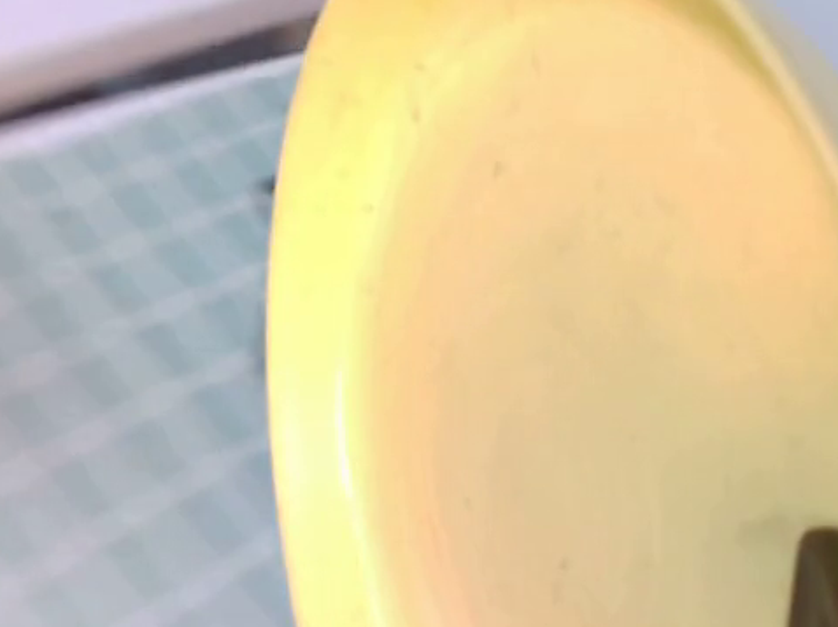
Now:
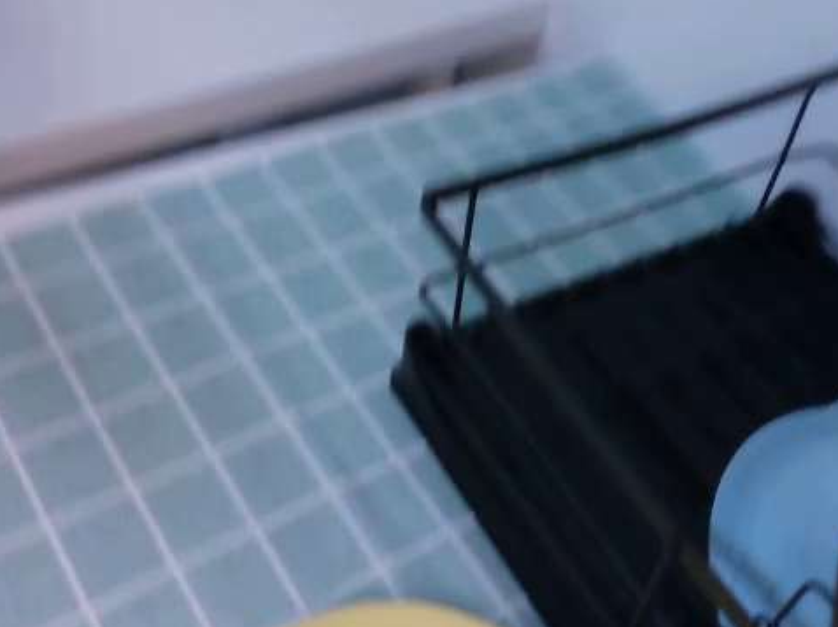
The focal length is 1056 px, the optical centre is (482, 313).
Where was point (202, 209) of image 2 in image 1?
[87, 172]
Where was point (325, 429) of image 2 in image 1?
[218, 403]
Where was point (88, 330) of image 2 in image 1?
out of view
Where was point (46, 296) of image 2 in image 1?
out of view
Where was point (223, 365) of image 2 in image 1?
[112, 340]
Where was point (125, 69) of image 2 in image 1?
out of view
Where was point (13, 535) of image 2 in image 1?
out of view
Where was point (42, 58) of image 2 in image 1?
out of view
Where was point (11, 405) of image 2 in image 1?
out of view
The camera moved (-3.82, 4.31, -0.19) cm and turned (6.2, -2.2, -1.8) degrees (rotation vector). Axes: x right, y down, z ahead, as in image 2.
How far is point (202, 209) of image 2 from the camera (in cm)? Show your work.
In image 1: (87, 172)
Lens distortion: small
With the camera's turn undone = (87, 172) rotated by (-6.2, 2.2, 1.8) degrees = (139, 277)
Parallax in y = 277 − 209 = 68 px
Pixels from centre = 277 − 313 = -36 px
Depth = (focal length × move down − pixels from centre × move ahead) / parallax = (1056 × 4.31 − (-36) × (-0.19)) / 68 = (4551.36 − 6.84) / 68 = 4544.52 / 68 = 66.8 cm
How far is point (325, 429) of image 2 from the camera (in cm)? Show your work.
In image 1: (218, 403)
Lens distortion: small
With the camera's turn undone = (218, 403) rotated by (-6.2, 2.2, 1.8) degrees = (253, 510)
Parallax in y = 510 − 429 = 81 px
Pixels from centre = 510 − 313 = 197 px
Depth = (focal length × move down − pixels from centre × move ahead) / parallax = (1056 × 4.31 − 197 × (-0.19)) / 81 = (4551.36 − (-37.43)) / 81 = 4588.79 / 81 = 56.7 cm
